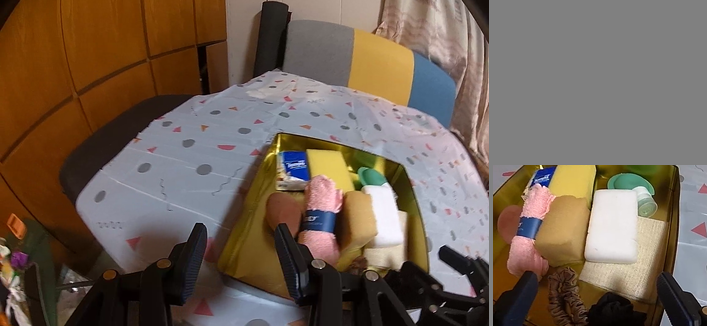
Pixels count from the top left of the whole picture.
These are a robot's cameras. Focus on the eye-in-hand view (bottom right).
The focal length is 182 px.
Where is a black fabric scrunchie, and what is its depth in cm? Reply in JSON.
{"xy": [616, 318], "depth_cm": 14.6}
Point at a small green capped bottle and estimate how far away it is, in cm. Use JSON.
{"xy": [645, 202], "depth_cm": 23.9}
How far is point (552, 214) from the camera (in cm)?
20.4
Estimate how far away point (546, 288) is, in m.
0.21
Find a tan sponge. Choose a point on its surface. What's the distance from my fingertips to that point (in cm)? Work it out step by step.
Where the fingertips would meet: pixel (598, 273), depth ≈ 12.9 cm
Tan sponge: pixel (564, 232), depth ≈ 18.7 cm
Forward = object depth − fingertip depth = 18.7 − 12.9 = 5.8 cm
Right of the fingertips ≈ -3.5 cm
Down from the fingertips ≈ -2.7 cm
Distance = √(forward² + right² + down²) = √(5.8² + (-3.5)² + (-2.7)²) = 7.3 cm
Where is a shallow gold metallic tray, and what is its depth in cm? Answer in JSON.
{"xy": [675, 206], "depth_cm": 21.8}
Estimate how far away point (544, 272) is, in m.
0.21
